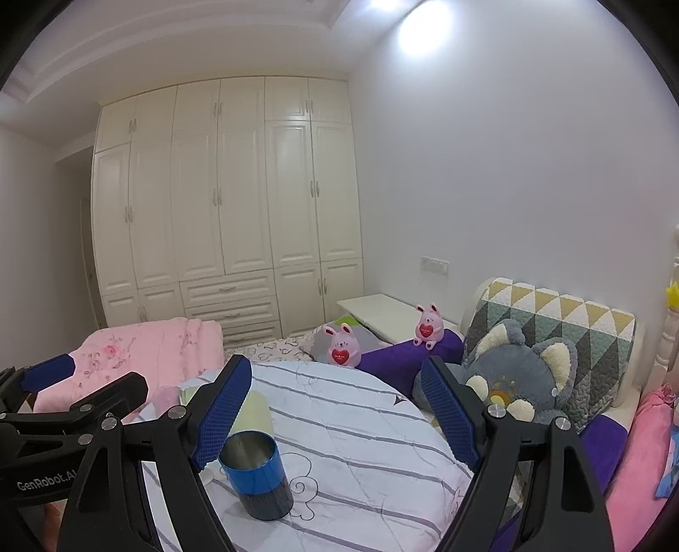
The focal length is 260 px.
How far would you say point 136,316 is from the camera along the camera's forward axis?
1.704m

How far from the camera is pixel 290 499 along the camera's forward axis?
23.6 centimetres

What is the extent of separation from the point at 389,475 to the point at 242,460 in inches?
7.61

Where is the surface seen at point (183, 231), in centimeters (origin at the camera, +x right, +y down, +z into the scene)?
(-117.0, -46.3, 175.5)

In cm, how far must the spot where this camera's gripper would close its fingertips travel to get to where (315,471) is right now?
27.4

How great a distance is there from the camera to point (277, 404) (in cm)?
45.7

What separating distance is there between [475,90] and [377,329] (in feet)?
4.501

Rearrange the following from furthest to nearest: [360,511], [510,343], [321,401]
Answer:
1. [510,343]
2. [321,401]
3. [360,511]

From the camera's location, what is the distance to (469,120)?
94.2 centimetres

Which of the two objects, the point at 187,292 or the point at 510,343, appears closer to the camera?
the point at 510,343

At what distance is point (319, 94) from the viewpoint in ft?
6.188

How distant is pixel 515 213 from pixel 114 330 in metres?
2.190

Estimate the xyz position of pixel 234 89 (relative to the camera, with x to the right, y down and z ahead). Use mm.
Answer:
(-853, -1726, 1630)

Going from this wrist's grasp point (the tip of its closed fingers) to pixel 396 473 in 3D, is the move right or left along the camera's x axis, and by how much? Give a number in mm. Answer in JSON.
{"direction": "right", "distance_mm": 82}

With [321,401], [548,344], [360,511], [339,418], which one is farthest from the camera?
[548,344]

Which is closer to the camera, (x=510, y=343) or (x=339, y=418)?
(x=339, y=418)

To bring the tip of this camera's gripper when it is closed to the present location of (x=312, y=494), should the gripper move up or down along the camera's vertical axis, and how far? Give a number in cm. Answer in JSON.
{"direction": "down", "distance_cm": 22.2}

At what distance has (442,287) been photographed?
1.391 meters

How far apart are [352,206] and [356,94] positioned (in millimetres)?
1075

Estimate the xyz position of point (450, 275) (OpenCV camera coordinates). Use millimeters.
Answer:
(628, -84, 1323)

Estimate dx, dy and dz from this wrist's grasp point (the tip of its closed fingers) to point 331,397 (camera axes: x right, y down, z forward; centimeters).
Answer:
(-0.7, 16.6, 34.5)

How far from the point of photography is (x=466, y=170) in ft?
3.501

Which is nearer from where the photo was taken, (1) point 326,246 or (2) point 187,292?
(2) point 187,292

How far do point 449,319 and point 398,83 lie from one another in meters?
1.586

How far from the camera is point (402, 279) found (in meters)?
1.776

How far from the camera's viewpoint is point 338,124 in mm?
2003

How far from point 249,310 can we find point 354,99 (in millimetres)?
2089
